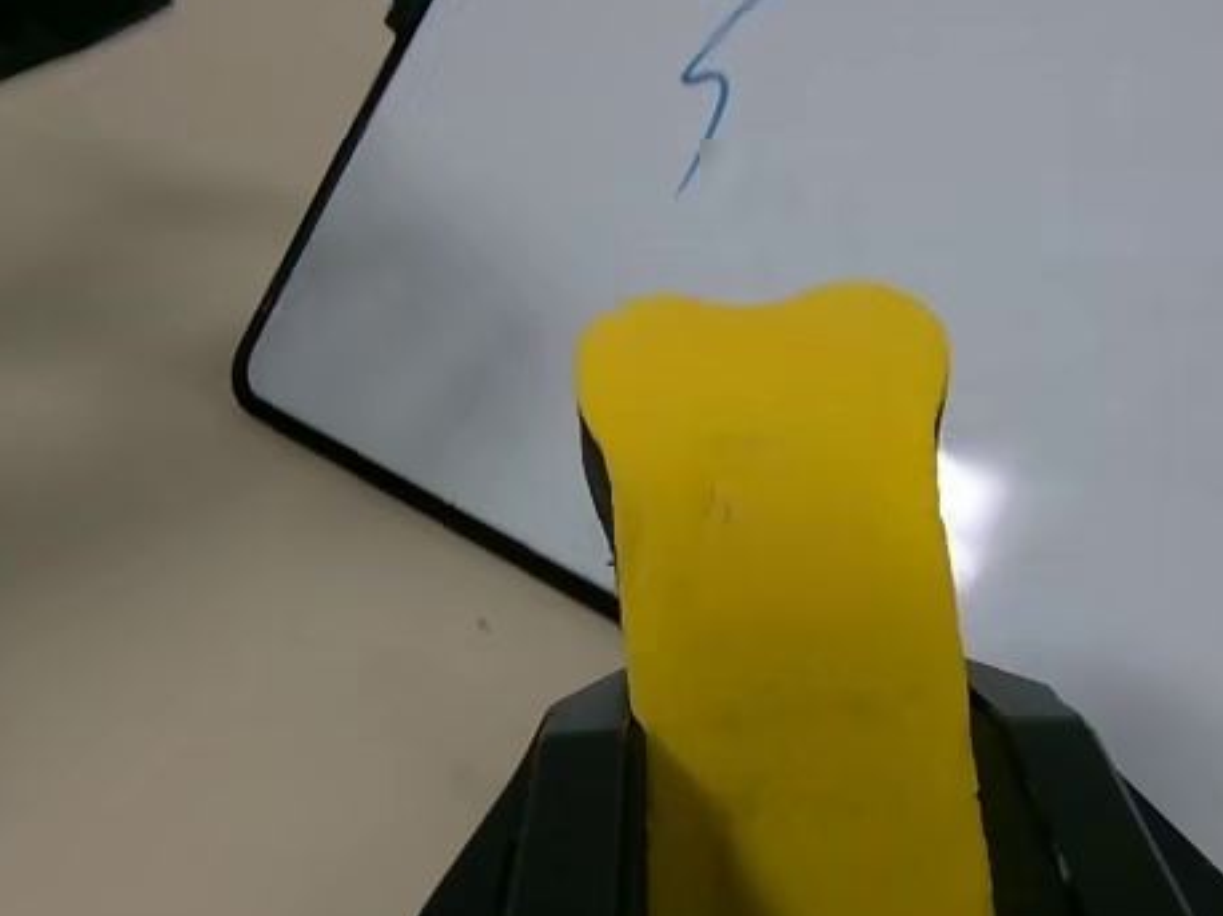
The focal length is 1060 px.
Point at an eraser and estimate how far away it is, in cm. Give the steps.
Pixel: (786, 663)
Opposite edges: (630, 682), (962, 656)
Size in the image = √((962 − 630)² + (682 − 656)²) = 333 px
True size ≈ 2.6 cm
Depth = focal length × true size / size in the image = 1060 × 2.6 / 333 = 8.3 cm
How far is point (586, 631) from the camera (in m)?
0.196
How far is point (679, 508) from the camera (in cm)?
8.7
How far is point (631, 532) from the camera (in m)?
0.087
